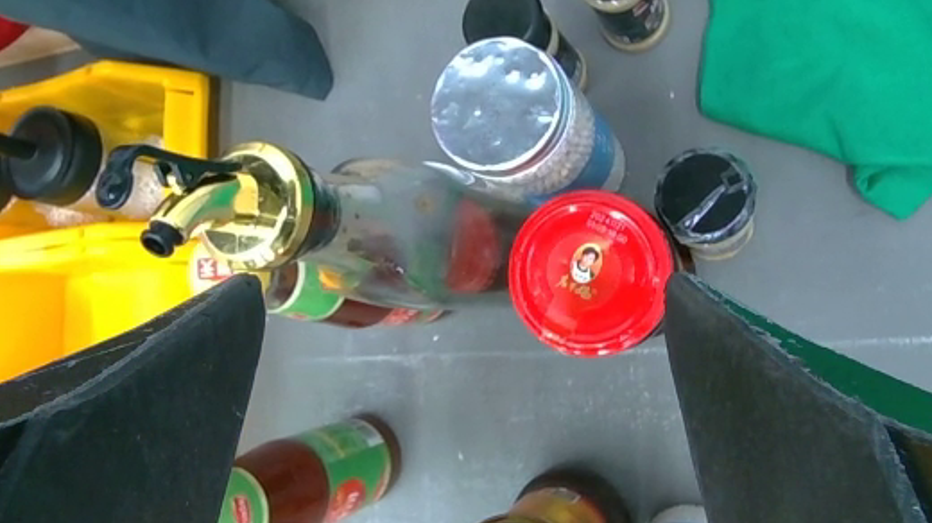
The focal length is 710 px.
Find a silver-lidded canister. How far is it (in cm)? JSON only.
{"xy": [513, 122], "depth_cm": 28.1}
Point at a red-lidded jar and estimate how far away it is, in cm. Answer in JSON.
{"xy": [594, 258], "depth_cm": 27.6}
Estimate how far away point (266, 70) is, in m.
0.452
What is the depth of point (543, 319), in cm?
28.0
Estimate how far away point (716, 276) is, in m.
0.380
